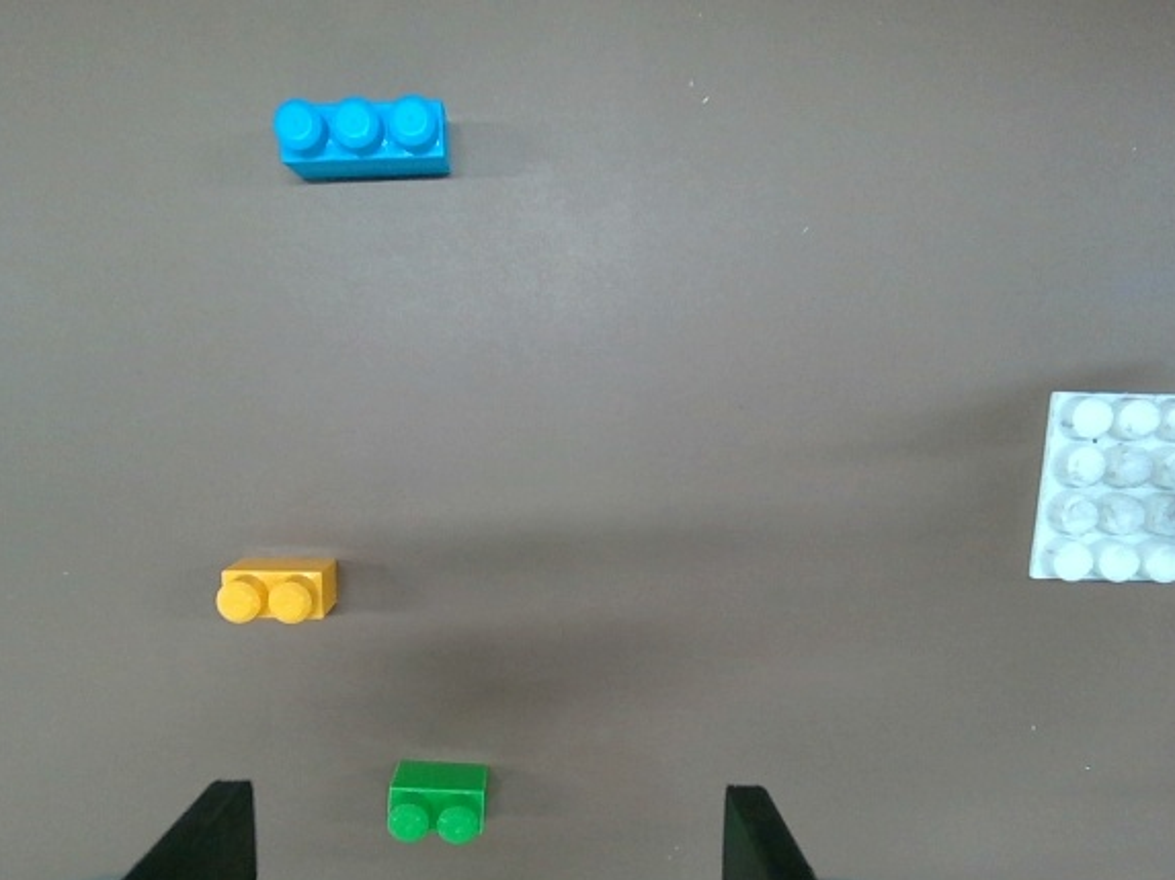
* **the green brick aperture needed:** 4.3 cm
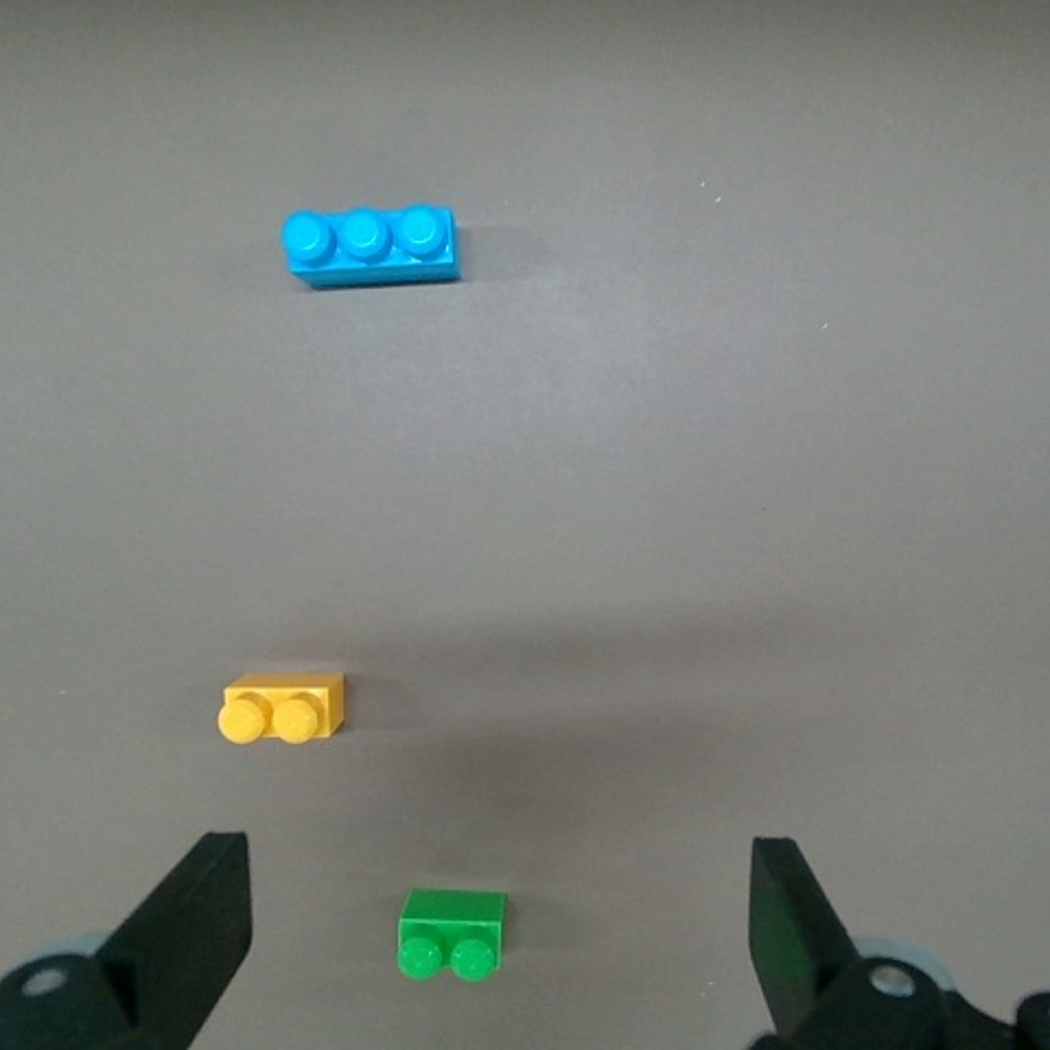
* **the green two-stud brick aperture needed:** 6.3 cm
